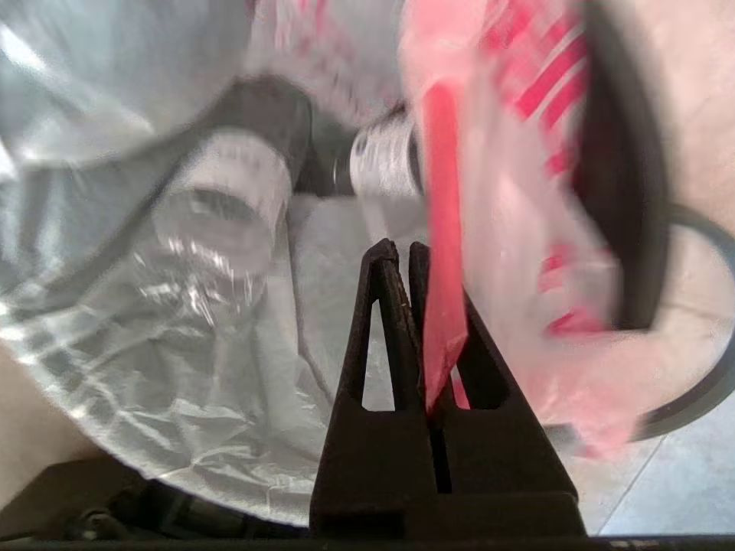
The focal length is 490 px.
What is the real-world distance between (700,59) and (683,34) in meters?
0.022

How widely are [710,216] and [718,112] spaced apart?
0.278 ft

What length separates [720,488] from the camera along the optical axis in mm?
516

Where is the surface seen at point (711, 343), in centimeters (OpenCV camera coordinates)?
(31.9, 6.3, 44.9)

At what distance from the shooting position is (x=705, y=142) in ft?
1.221

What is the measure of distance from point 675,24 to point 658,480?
452mm

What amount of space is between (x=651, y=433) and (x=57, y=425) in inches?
26.92

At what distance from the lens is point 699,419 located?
48.6 centimetres

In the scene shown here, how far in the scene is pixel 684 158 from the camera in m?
0.383

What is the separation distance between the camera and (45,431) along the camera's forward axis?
0.620 metres

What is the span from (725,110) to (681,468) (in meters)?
0.369

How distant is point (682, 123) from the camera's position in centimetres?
37.1

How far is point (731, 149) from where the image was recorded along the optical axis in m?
0.369

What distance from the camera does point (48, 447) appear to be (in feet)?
2.070

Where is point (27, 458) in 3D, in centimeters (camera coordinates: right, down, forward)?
(-45.9, 24.7, 65.3)

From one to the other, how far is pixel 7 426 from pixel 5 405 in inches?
1.66

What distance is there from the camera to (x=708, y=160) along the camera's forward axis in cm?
37.8

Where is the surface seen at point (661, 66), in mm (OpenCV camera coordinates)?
(215, -153, 355)
